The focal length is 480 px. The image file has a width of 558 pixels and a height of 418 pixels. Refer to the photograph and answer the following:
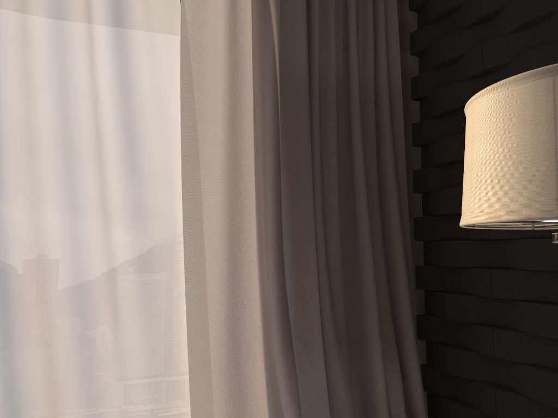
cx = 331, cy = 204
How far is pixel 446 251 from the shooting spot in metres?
1.82

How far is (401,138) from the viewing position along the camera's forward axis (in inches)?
82.5

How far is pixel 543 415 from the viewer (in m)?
1.48

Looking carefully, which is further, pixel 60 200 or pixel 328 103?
pixel 328 103

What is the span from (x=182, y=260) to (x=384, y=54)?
123cm

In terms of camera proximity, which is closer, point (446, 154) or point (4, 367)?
point (4, 367)

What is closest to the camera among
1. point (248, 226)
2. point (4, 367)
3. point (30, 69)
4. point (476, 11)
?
point (4, 367)

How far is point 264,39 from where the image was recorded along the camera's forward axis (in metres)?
1.69

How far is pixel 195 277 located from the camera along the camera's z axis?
152cm

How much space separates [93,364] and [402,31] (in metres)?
1.85

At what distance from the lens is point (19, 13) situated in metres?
1.28

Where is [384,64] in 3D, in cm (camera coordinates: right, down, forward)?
(23, -61, 207)

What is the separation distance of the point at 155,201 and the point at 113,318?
0.36 meters

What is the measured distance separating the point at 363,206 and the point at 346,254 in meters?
0.21

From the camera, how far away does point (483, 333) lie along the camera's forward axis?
166cm

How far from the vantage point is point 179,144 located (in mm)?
1554

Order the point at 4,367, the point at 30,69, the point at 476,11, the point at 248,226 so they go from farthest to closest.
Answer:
the point at 476,11 → the point at 248,226 → the point at 30,69 → the point at 4,367

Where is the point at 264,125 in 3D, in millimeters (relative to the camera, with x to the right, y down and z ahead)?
(-230, -271, 1647)

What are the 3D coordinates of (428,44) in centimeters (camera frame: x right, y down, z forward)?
(40, -66, 199)

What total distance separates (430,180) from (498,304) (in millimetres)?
556

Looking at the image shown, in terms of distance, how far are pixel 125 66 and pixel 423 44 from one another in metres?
1.18

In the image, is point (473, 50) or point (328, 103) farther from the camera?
point (328, 103)

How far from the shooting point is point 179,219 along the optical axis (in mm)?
1527
